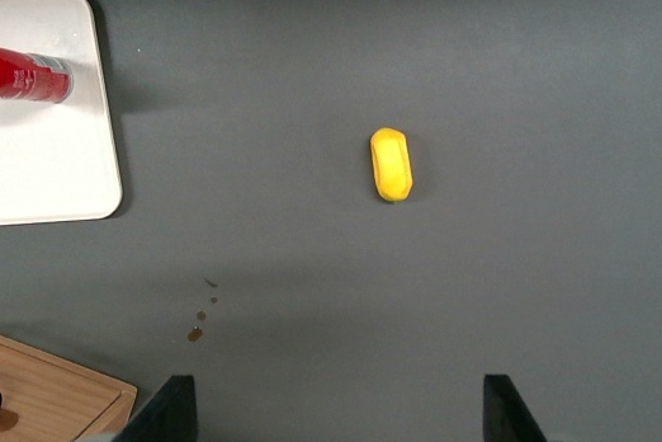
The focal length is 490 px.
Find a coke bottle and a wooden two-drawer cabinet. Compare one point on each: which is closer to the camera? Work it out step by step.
Coke bottle: at (12, 73), depth ≈ 47.3 cm
Wooden two-drawer cabinet: at (29, 400), depth ≈ 54.5 cm
Comparison: 47.3 < 54.5
Answer: coke bottle
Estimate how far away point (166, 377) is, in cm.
63.3
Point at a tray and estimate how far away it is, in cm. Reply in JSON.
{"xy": [29, 167], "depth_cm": 58.5}
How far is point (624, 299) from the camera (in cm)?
59.4
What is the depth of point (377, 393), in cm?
62.8
